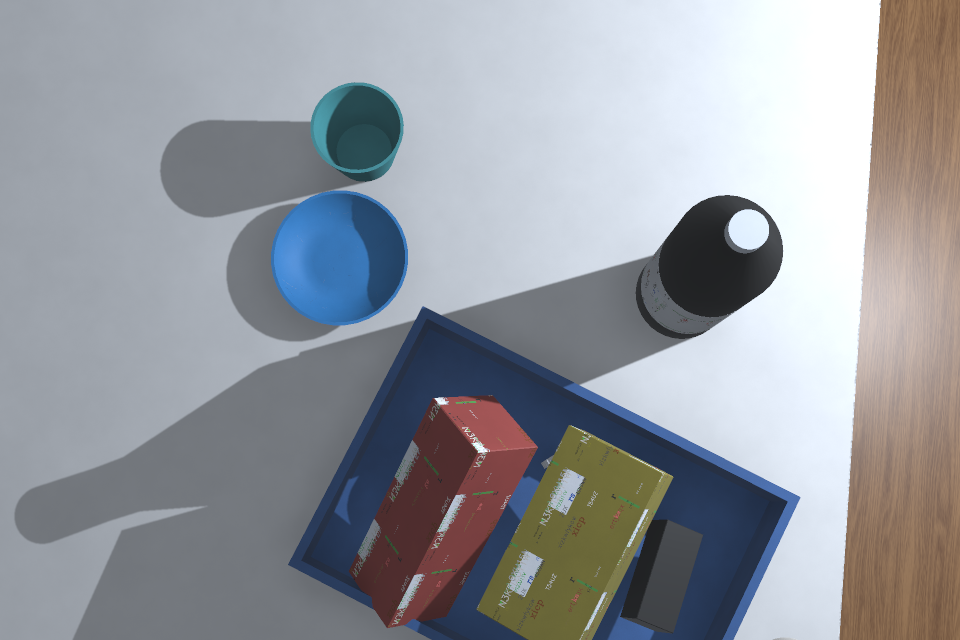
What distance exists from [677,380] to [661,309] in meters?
0.113

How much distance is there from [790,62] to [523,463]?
0.507 metres

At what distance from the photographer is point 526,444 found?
1.095 m

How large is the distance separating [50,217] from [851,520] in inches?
46.85

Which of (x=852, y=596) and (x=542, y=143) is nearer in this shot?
(x=542, y=143)

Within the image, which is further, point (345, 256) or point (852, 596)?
point (852, 596)

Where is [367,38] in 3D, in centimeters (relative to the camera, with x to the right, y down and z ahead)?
(-11.2, -28.0, 130.5)

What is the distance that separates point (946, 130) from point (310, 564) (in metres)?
1.262

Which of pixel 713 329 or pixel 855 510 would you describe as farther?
pixel 855 510

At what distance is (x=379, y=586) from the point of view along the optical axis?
1151mm

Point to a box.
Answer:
(441, 508)

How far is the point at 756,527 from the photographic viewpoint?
4.073 feet

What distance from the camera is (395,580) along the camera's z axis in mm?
1134

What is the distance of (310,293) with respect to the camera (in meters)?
1.263

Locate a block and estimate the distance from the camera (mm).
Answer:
(661,576), 1159 mm

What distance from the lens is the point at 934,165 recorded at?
195.2 centimetres

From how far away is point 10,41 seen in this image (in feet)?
4.269

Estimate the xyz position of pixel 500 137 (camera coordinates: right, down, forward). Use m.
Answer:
(0.020, -0.180, 1.293)

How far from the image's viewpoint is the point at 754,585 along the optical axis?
1163 mm
